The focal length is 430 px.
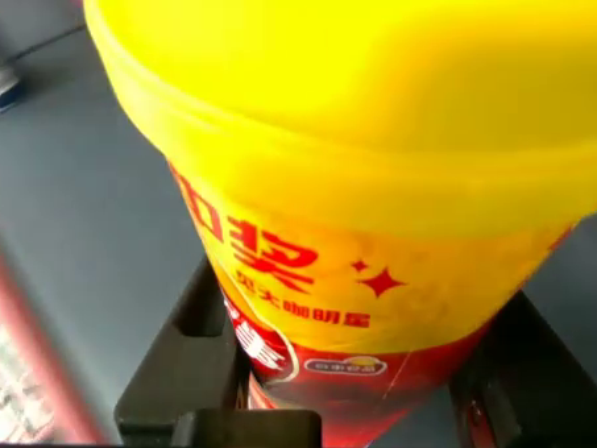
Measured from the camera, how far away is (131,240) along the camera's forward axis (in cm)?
27.6

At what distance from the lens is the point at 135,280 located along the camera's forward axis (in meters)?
0.26

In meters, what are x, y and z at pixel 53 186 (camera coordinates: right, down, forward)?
(-0.168, -0.026, 0.300)

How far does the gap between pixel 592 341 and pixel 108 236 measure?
0.964ft

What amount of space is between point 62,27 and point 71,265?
0.26 metres

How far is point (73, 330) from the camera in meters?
0.24

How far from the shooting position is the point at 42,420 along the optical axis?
23.4 centimetres

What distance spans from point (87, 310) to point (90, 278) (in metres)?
0.02

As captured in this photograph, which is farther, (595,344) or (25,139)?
(25,139)

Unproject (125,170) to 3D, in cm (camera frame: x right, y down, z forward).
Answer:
(-12.1, -3.7, 30.7)

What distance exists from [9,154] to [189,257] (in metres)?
0.16

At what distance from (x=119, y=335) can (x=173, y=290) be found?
3.7cm

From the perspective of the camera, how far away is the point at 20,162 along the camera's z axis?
0.31 metres

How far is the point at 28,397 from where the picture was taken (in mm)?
239

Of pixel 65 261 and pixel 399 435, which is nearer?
pixel 399 435

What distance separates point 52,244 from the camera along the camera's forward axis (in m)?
0.27

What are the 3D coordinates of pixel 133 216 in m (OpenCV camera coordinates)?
(-0.108, -0.004, 0.286)

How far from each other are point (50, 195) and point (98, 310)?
0.10 m

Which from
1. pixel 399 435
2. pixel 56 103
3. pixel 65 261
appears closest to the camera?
pixel 399 435

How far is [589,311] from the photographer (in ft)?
0.81

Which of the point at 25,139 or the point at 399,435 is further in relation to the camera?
the point at 25,139

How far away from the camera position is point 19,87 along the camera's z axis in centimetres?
33.7

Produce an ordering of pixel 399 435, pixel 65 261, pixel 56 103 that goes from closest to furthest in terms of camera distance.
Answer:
pixel 399 435
pixel 65 261
pixel 56 103
